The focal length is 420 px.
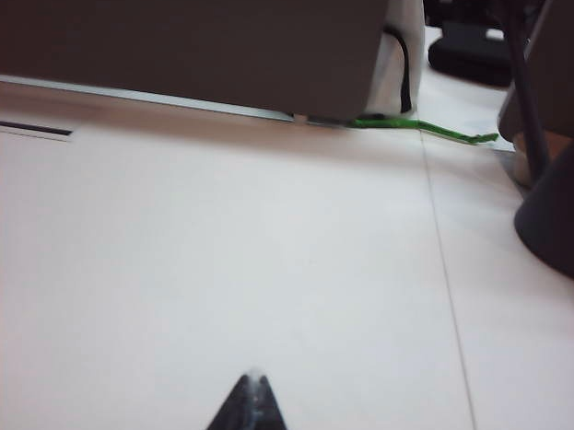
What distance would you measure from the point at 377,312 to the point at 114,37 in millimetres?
544

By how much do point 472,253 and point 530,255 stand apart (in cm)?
6.9

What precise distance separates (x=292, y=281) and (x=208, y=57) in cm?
38.3

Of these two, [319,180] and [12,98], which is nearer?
[319,180]

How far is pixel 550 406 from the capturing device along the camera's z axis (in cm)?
33.6

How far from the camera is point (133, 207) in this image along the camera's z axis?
19.45 inches

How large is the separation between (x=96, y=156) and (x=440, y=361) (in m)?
0.489

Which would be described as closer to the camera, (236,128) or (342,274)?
(342,274)

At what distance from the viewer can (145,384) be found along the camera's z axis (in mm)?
328

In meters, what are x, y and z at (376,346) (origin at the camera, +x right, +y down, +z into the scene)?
(0.079, 0.116, 0.369)

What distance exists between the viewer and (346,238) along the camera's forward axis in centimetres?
47.8

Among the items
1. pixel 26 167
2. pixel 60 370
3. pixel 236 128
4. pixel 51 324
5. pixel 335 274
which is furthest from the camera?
pixel 236 128

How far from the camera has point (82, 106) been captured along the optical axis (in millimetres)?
678

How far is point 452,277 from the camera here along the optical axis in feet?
1.449

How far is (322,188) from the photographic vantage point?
1.810ft

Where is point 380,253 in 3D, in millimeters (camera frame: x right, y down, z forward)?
(104, 43, 463)

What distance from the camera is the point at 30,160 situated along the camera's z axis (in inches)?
21.79

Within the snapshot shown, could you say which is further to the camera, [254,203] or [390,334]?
[254,203]

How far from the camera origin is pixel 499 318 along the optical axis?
1.327 feet

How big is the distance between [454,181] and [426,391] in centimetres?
33.6

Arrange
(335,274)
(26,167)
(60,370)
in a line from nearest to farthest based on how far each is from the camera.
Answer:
(60,370) < (335,274) < (26,167)

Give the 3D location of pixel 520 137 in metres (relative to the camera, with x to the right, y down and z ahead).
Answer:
(0.334, -0.111, 0.599)

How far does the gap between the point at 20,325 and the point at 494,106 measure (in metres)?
0.824
